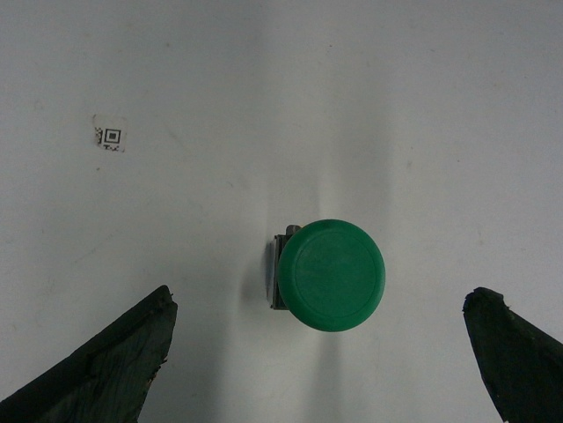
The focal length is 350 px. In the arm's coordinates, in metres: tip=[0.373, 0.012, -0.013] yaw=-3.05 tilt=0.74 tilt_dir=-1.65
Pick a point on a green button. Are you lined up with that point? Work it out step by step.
Green button: pixel (332, 276)
Spot straight below the gripper: (308, 296)
Error right in the image ~ 0.008 m
Error up in the image ~ 0.006 m
Image right, in the arm's axes = (cos(yaw), sin(yaw)) = (cos(-3.05), sin(-3.05)) = (-0.996, -0.091)
Image up, in the arm's axes = (-sin(yaw), cos(yaw)) = (0.091, -0.996)
Move = error right * image right + error up * image up = 0.008 * (-0.996, -0.091) + 0.006 * (0.091, -0.996) = (-0.007, -0.007) m
Goal = tip + move = (0.373, 0.012) + (-0.007, -0.007) = (0.366, 0.005) m
Length of the move = sqrt((-0.007)**2 + (-0.007)**2) = 0.010 m
Lined up (within 0.02 m)? 0.010 < 0.02, so yes
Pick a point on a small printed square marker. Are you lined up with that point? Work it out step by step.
Small printed square marker: pixel (111, 136)
Spot straight below the gripper: (308, 296)
Error right in the image ~ -0.093 m
Error up in the image ~ 0.081 m
Image right, in the arm's axes = (cos(yaw), sin(yaw)) = (cos(-3.05), sin(-3.05)) = (-0.996, -0.091)
Image up, in the arm's axes = (-sin(yaw), cos(yaw)) = (0.091, -0.996)
Move = error right * image right + error up * image up = -0.093 * (-0.996, -0.091) + 0.081 * (0.091, -0.996) = (0.100, -0.072) m
Goal = tip + move = (0.373, 0.012) + (0.100, -0.072) = (0.473, -0.060) m
Length of the move = sqrt(0.100**2 + (-0.072)**2) = 0.123 m
Lined up (within 0.02 m)? 0.123 >= 0.02, so no
